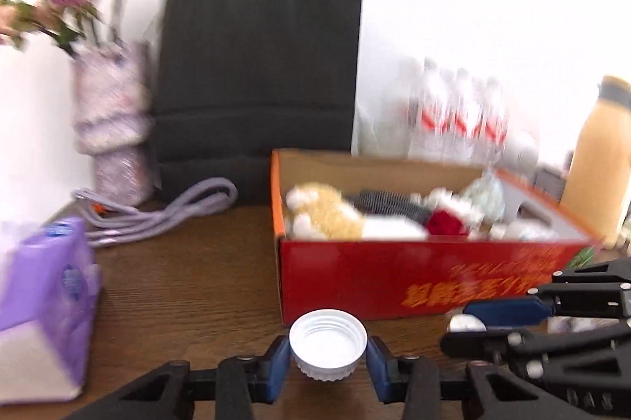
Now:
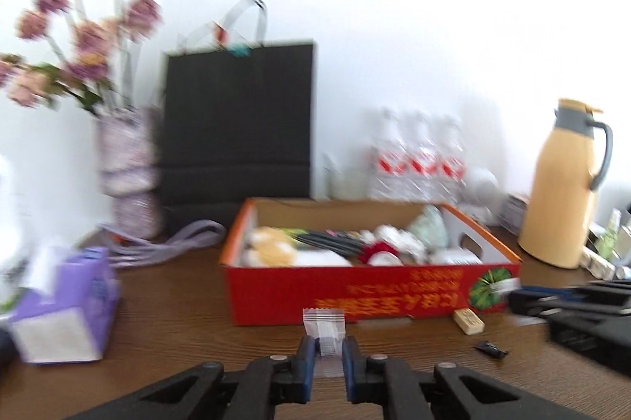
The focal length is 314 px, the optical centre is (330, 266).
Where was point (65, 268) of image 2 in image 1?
[20, 253]
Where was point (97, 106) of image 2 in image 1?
[75, 44]
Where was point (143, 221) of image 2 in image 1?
[130, 184]
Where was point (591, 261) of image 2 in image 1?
[626, 241]
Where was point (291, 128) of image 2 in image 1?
[329, 66]
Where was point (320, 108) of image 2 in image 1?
hidden
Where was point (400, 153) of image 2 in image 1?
[444, 109]
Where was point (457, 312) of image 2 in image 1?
hidden
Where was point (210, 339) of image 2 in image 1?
[250, 351]
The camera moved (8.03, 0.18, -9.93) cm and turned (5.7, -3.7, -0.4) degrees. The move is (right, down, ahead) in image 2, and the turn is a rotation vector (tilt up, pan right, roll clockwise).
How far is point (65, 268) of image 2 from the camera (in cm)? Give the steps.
Same point in image 1: (20, 253)
Lens distortion: too large to triangulate
Estimated depth ≈ 24.9 cm
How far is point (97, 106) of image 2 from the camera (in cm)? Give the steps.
Same point in image 1: (75, 44)
Lens distortion: too large to triangulate
Estimated depth ≈ 37.5 cm
